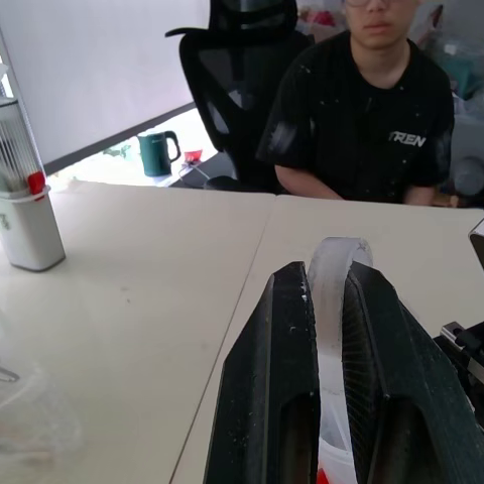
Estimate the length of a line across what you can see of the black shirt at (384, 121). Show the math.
True size ≈ 43.5 cm
Edges: (275, 104), (452, 132)
Size in the image = √((452 − 275)² + (132 − 104)²) = 179 px
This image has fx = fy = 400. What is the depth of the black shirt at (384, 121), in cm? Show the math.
Distance from the camera = focal length × true size ÷ size in the image = 400 × 43.5 ÷ 179 = 97.2 cm
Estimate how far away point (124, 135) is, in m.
1.154
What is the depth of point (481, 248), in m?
0.158
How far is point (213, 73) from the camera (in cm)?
108.8
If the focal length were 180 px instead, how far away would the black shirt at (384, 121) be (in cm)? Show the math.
Distance from the camera = focal length × true size ÷ size in the image = 180 × 43.5 ÷ 179 = 43.7 cm
